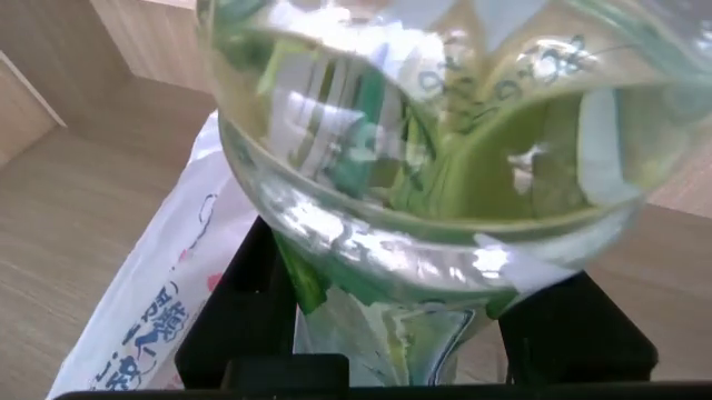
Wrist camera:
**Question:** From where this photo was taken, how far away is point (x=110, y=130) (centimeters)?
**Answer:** approximately 52.8 centimeters

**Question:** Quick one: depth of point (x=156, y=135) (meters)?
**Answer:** approximately 0.521 meters

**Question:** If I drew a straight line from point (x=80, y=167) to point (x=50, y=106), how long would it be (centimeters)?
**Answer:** approximately 12.1 centimeters

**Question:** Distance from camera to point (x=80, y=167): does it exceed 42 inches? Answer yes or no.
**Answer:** no

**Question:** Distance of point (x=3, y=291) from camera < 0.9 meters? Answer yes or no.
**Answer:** yes

